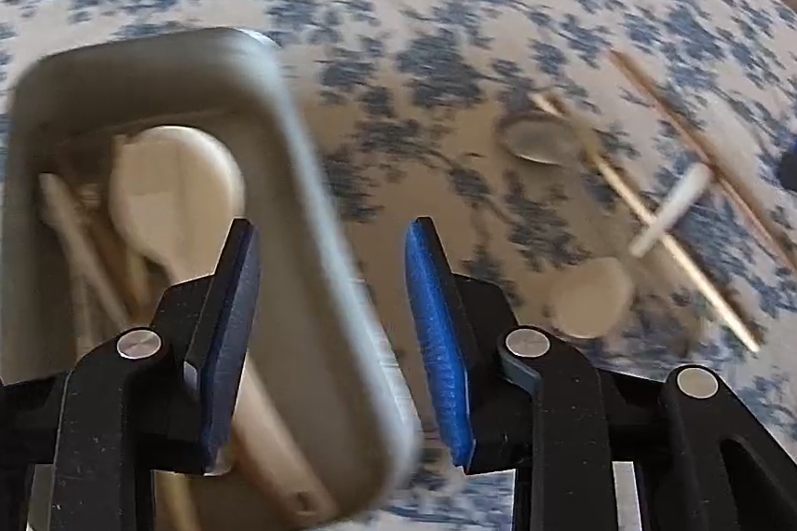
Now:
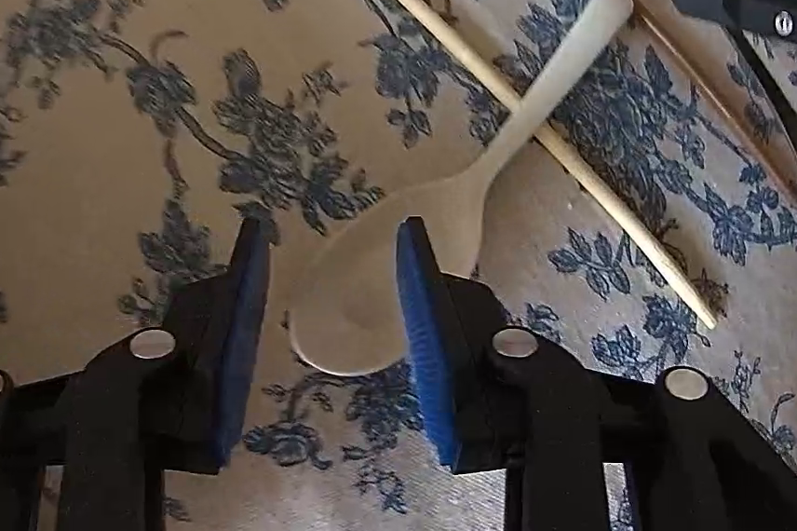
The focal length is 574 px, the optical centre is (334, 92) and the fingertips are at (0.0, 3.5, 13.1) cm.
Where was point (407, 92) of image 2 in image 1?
[597, 205]
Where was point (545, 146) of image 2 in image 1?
[664, 244]
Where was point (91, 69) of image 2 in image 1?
[422, 165]
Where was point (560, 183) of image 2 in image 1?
[674, 262]
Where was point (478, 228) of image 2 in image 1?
[635, 277]
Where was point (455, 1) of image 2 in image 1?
[621, 159]
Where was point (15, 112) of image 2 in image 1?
[371, 181]
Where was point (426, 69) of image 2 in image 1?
[607, 194]
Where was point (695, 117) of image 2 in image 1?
[748, 236]
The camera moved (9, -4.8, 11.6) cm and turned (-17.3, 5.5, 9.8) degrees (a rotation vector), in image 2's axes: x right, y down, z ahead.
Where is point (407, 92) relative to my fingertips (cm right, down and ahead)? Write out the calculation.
In image 1: (597, 205)
Lens distortion: too large to triangulate
Estimated depth ≈ 16.7 cm
Right of the camera = (x − centre x) × depth / focal length = (407 − 334) × 16.7 / 574 = 2.1 cm
Down from the camera = (y − centre y) × depth / focal length = (92 − 92) × 16.7 / 574 = 0.0 cm
Offset = (right, down, depth) − fingertips = (2.1, 0.0, 16.7) − (0.0, 3.5, 13.1) = (2.1, -3.5, 3.6) cm
Would the fingertips close on that exact spot? no
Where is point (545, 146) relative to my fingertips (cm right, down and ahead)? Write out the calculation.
In image 1: (664, 244)
Lens distortion: too large to triangulate
Estimated depth ≈ 16.0 cm
Right of the camera ≈ 6.2 cm
Down from the camera ≈ 1.6 cm
Offset = (right, down, depth) − fingertips = (6.2, 1.6, 16.0) − (0.0, 3.5, 13.1) = (6.2, -1.9, 2.9) cm
Would the fingertips close on that exact spot? no
